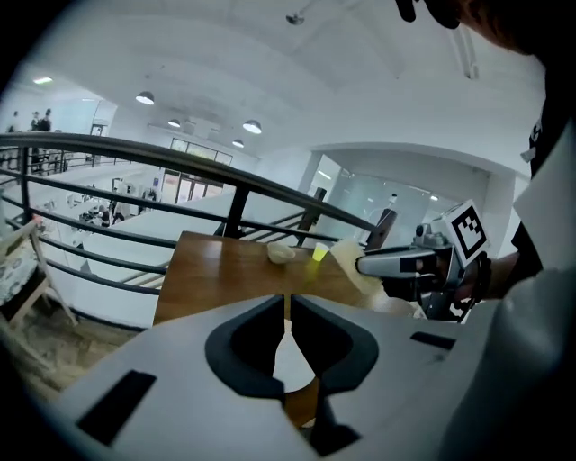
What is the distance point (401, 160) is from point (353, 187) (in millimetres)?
1958

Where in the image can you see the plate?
(290,358)

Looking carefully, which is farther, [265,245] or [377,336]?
[265,245]

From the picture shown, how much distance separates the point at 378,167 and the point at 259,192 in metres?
4.208

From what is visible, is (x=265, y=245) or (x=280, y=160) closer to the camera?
(x=265, y=245)

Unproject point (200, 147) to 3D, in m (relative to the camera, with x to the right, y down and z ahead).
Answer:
(-3.723, -3.482, 4.708)

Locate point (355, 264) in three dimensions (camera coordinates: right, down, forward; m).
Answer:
(0.090, 0.047, 0.167)

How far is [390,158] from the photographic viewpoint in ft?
8.917

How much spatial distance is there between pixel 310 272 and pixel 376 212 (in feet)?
13.495

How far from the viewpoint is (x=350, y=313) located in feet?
0.229

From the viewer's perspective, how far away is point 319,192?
272.7cm

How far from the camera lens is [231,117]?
401.5 centimetres

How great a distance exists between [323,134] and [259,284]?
3.533m

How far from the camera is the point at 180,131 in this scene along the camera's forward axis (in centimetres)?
400.8

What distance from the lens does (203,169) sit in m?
0.464

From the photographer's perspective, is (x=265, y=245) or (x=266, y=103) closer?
(x=265, y=245)

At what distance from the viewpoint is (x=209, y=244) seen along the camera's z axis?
18.54 inches

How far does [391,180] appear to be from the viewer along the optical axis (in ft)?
11.227
